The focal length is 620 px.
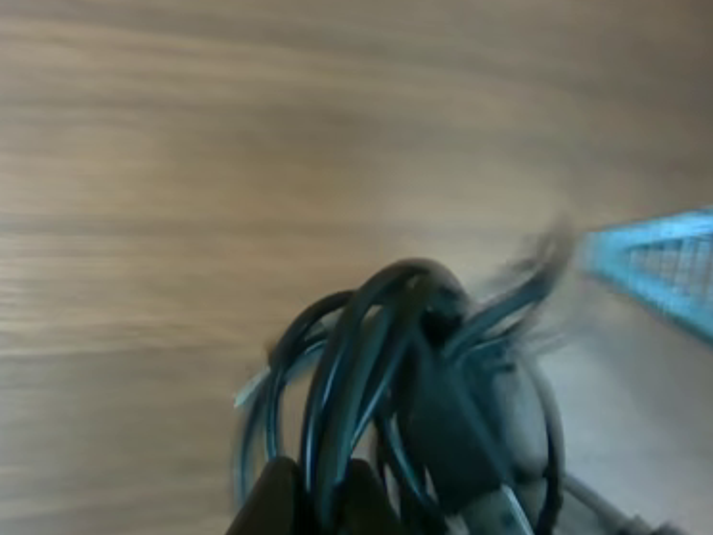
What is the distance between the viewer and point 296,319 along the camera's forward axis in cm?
29.9

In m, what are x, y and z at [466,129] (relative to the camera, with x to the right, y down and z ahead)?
(0.064, -0.081, 0.368)

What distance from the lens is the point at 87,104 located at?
0.28m

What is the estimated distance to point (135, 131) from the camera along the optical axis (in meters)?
0.29

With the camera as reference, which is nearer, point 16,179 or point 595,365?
point 16,179

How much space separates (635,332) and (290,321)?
228 mm

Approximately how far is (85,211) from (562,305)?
0.886ft

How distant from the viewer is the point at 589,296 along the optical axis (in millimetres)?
387

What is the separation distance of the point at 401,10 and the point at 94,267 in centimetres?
22.6

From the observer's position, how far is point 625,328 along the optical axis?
0.40m

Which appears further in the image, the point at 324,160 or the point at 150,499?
the point at 324,160

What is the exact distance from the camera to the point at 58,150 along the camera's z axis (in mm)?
272

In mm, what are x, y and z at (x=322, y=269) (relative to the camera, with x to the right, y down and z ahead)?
(-18, 1, 316)

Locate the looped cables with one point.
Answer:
[380, 357]

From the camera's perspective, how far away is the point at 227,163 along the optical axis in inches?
11.95

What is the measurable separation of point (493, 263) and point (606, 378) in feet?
0.34

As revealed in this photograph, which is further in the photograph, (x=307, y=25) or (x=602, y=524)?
(x=602, y=524)

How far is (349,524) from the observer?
0.07m
